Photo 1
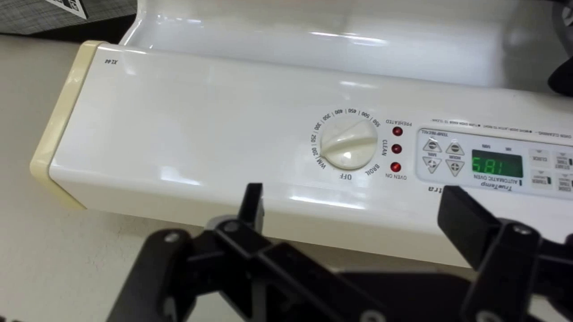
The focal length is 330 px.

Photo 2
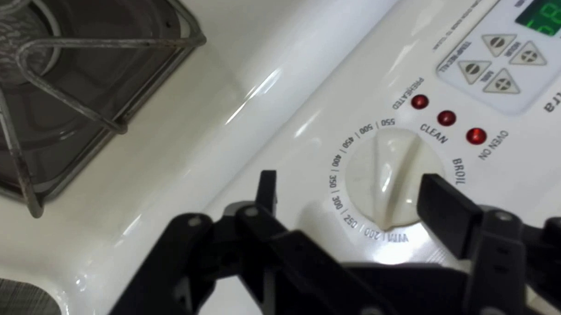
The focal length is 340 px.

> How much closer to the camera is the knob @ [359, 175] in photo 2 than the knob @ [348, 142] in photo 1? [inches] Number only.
4
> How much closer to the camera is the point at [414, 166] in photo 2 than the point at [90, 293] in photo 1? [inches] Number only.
14
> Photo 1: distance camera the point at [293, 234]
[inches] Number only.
13
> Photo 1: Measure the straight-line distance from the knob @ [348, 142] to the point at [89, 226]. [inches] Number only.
20
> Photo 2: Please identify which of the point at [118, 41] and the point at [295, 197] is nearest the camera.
point at [295, 197]
